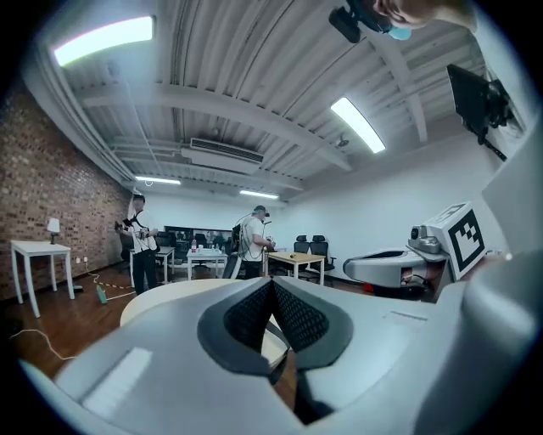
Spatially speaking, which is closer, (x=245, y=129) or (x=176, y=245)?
(x=245, y=129)

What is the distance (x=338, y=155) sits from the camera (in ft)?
7.904

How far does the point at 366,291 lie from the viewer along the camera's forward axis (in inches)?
78.71

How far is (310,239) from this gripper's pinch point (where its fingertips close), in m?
4.105

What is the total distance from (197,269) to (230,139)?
12.354ft

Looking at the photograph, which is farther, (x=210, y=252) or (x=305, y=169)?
(x=305, y=169)

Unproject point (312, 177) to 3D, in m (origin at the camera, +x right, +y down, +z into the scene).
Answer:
(1.267, -1.201, 3.831)

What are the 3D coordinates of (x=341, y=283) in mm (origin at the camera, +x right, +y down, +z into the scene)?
(1723, 1700, 2742)

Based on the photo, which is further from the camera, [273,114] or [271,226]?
[271,226]

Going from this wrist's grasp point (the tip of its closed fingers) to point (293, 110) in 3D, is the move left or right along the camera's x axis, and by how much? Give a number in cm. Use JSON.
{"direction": "right", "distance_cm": 31.7}

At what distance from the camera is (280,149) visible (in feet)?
8.503

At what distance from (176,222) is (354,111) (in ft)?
16.864

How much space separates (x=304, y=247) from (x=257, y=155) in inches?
99.04

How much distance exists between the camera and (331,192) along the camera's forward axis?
132.91 inches

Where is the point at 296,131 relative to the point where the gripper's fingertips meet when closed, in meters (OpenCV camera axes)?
(0.383, -1.413, 1.722)

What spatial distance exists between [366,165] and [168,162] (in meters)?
4.358

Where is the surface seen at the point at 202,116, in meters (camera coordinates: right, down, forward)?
(-1.118, -1.575, 1.592)

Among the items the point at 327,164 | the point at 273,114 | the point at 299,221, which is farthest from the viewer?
the point at 299,221

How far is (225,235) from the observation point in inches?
181.18

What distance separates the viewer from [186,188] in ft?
11.629

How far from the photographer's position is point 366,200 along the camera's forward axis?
2531 mm

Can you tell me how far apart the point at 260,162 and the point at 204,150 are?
1103mm

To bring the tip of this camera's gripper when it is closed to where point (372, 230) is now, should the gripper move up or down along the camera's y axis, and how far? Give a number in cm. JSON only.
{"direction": "down", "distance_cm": 28.3}

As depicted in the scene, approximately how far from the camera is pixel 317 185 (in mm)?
3651

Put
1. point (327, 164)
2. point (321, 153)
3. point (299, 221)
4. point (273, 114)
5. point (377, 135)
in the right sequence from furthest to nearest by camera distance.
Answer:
point (299, 221) > point (327, 164) > point (321, 153) > point (273, 114) > point (377, 135)

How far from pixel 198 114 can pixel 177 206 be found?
3.342 m

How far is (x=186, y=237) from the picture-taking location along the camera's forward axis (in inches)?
155.02
